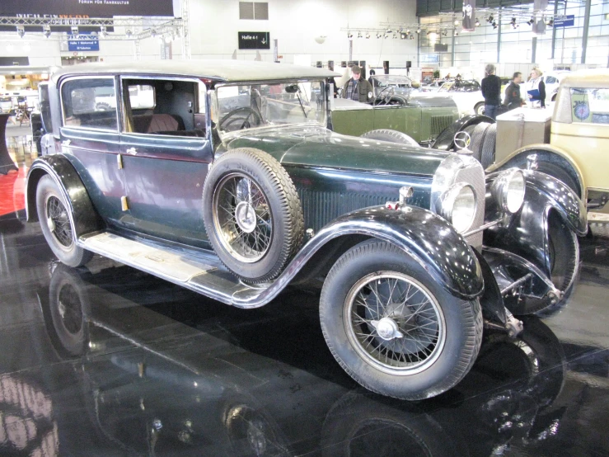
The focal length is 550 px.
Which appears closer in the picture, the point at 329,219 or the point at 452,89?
the point at 329,219

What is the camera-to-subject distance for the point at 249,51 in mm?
30750

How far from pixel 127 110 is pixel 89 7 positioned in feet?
35.9

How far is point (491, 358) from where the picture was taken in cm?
342

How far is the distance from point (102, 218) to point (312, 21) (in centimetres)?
3015

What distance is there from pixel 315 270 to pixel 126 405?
4.23 ft

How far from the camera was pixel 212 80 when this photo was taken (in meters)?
3.74

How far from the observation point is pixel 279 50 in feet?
105

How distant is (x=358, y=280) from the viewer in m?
2.97

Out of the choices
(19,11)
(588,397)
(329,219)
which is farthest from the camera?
(19,11)

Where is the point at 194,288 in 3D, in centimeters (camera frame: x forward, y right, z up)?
(371, -73, -40)

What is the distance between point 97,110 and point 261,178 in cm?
213

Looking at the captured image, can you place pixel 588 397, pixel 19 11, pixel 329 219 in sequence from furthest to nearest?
pixel 19 11 → pixel 329 219 → pixel 588 397

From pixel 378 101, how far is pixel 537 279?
8.19 metres

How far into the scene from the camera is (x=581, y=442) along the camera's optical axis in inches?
102

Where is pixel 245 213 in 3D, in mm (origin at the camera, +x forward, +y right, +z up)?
(3654, -385, 100)

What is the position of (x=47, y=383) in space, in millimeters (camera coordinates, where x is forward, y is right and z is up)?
(3262, -1511, -908)

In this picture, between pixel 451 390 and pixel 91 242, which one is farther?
pixel 91 242

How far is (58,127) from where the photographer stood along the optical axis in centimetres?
503

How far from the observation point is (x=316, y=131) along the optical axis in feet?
14.0

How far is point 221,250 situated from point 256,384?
965 mm

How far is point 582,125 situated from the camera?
5.88 m

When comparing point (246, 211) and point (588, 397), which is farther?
point (246, 211)
